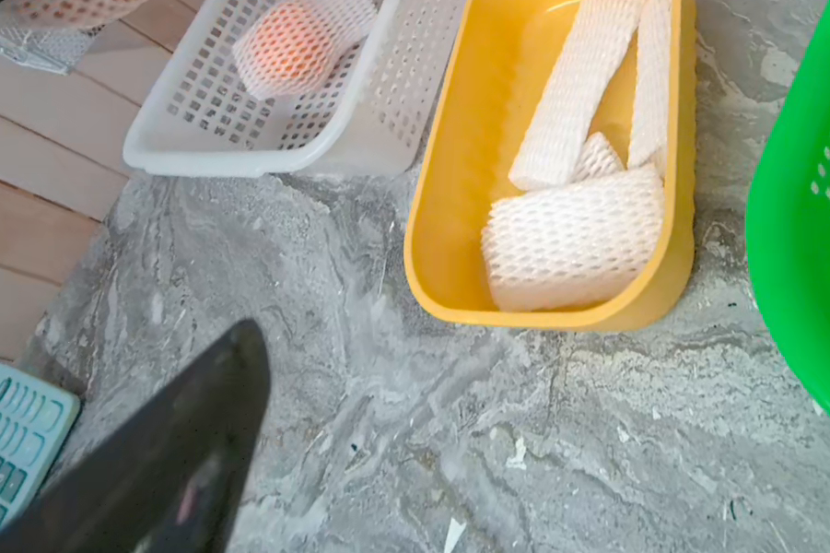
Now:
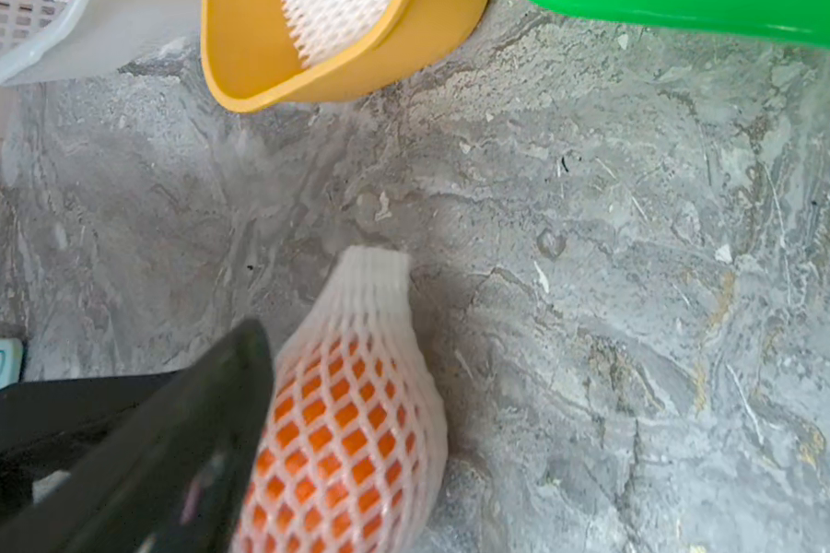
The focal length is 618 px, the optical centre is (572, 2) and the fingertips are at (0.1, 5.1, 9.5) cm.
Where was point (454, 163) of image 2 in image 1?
[608, 446]
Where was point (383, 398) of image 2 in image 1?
out of view
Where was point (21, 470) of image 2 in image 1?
out of view
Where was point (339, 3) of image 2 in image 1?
[544, 241]
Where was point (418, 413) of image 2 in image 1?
out of view
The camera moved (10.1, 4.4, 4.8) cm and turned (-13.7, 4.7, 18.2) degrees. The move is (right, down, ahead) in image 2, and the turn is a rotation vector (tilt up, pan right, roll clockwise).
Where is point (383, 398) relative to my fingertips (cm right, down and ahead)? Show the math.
Match in image 1: out of view, so can't triangulate
Estimated depth ≈ 23.2 cm
Right of the camera ≈ -7.1 cm
Down from the camera ≈ 13.9 cm
Offset = (right, down, depth) − fingertips = (-7.1, 13.9, 23.2) − (0.1, 5.1, 9.5) = (-7.2, 8.8, 13.7) cm
Between the fingers? no
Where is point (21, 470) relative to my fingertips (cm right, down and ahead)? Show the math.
Match in image 1: out of view, so can't triangulate
Estimated depth ≈ 19.1 cm
Right of the camera ≈ -17.0 cm
Down from the camera ≈ 13.6 cm
Offset = (right, down, depth) − fingertips = (-17.0, 13.6, 19.1) − (0.1, 5.1, 9.5) = (-17.1, 8.5, 9.6) cm
Between the fingers? no
